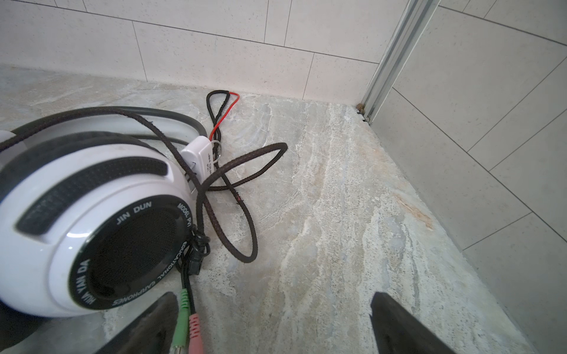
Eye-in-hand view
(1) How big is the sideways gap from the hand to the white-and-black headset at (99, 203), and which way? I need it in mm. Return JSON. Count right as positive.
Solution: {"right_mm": -76}
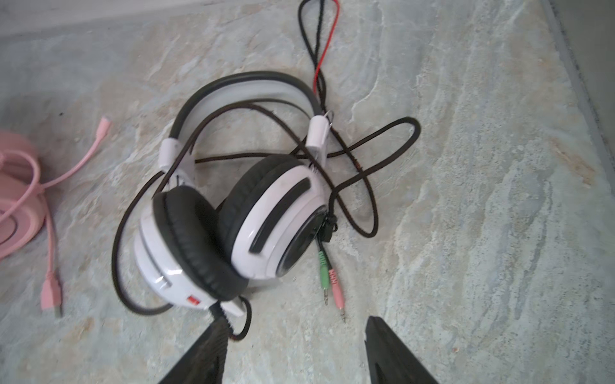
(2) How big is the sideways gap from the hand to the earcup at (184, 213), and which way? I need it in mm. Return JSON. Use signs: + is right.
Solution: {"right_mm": -75}
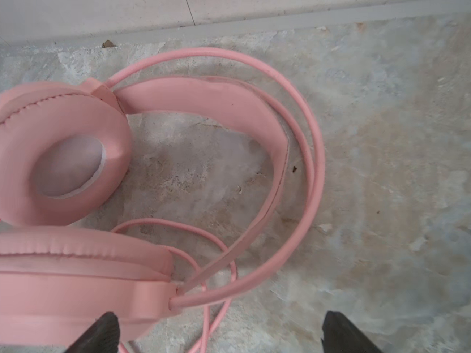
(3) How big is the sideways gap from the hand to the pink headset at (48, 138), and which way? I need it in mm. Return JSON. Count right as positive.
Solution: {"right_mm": -104}
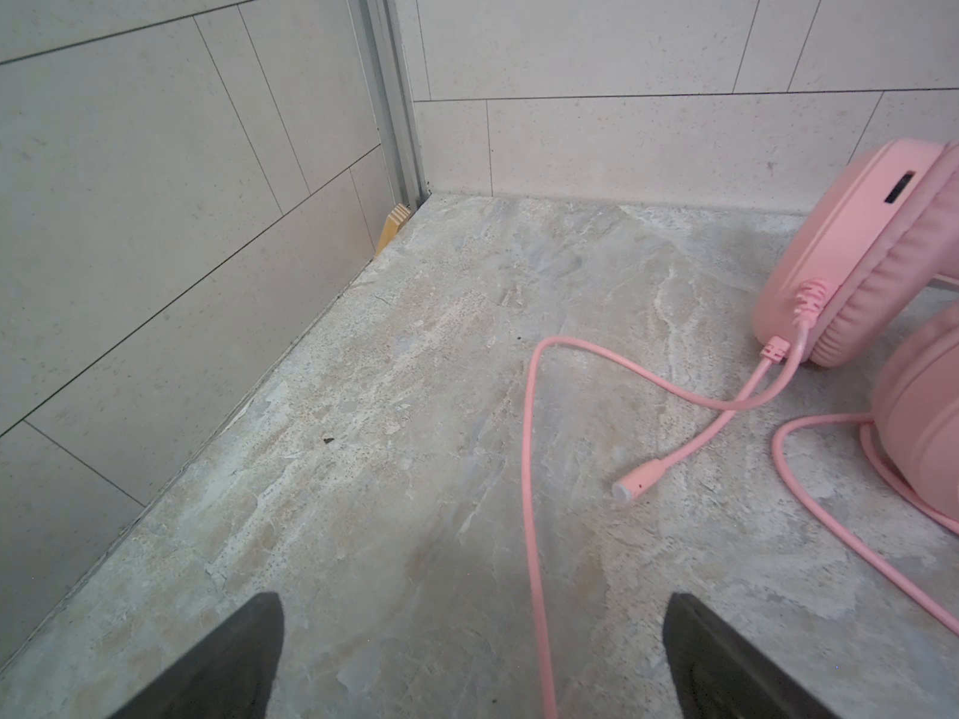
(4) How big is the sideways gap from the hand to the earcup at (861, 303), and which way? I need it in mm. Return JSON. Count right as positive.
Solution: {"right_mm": 168}
